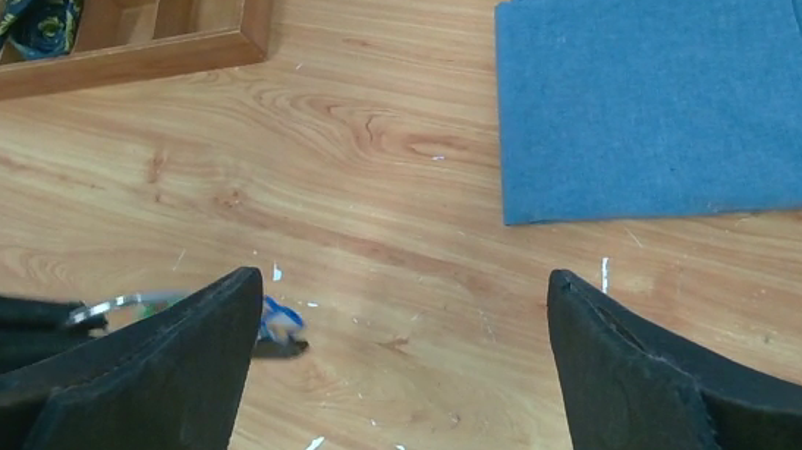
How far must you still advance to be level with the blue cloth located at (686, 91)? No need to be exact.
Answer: approx. 10 inches
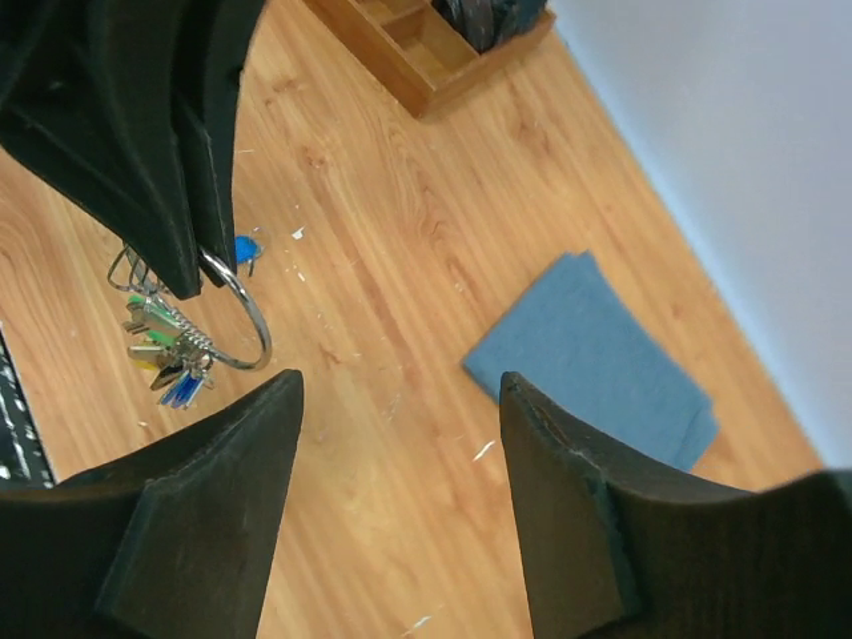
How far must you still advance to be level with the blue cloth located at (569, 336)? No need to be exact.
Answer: approx. 9 inches
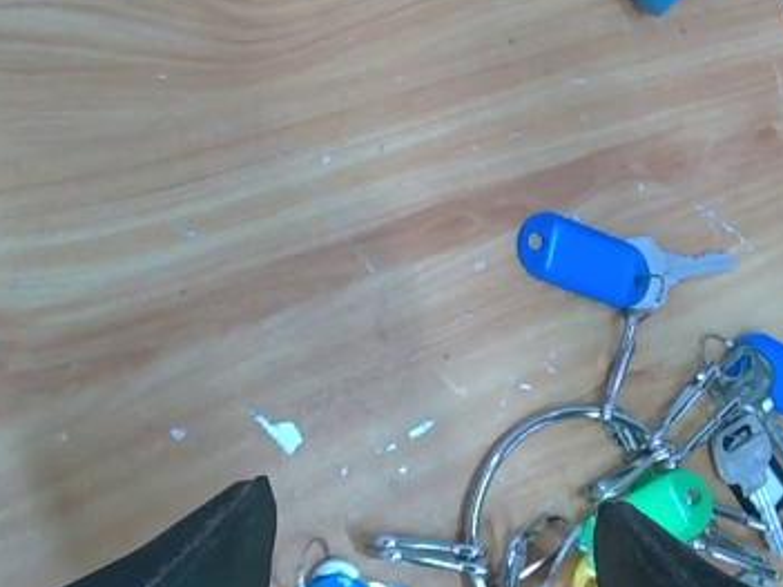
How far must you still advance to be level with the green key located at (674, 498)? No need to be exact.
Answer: approx. 3 inches
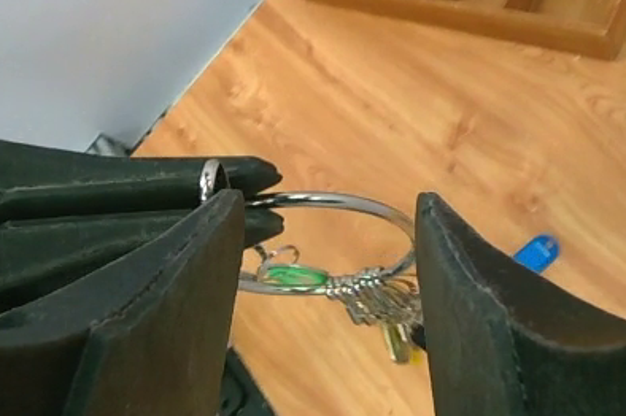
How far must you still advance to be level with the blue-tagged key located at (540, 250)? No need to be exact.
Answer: approx. 6 inches
